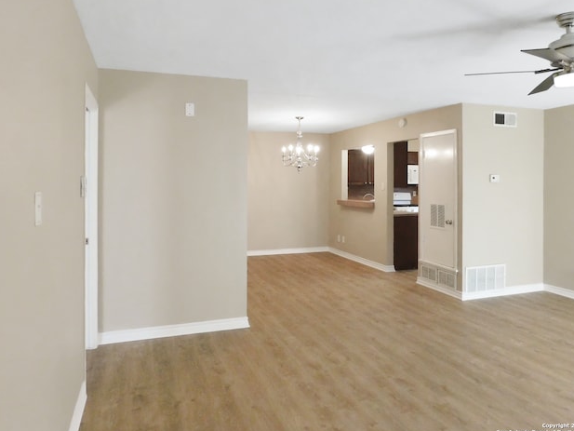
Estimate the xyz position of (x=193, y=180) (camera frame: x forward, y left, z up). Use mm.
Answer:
(3870, 898, 338)

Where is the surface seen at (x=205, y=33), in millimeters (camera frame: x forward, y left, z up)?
(2869, 582, 1289)

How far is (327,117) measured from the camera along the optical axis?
6396 millimetres

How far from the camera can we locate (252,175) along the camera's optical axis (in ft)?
26.3

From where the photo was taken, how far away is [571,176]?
5167 millimetres

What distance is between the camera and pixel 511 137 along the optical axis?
5.31 m

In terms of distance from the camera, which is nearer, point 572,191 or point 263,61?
point 263,61

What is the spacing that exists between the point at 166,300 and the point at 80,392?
4.36 feet

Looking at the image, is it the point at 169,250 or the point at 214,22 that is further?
the point at 169,250

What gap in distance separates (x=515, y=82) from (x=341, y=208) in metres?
4.33

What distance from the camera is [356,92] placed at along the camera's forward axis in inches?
182

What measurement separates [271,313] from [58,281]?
285 cm

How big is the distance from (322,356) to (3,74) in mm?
2938

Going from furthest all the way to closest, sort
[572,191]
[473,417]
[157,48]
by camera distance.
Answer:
[572,191]
[157,48]
[473,417]

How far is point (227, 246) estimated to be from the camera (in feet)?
13.2

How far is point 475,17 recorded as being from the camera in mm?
2579

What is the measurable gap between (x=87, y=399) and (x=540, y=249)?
5668mm

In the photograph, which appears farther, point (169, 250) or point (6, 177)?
point (169, 250)

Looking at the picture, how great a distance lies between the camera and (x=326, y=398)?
270 cm

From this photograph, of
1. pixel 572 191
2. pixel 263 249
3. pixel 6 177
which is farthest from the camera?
pixel 263 249

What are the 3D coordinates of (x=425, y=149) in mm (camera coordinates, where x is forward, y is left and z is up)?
(5646, -1937, 923)

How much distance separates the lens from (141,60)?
3.40m

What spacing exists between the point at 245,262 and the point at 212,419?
5.79ft
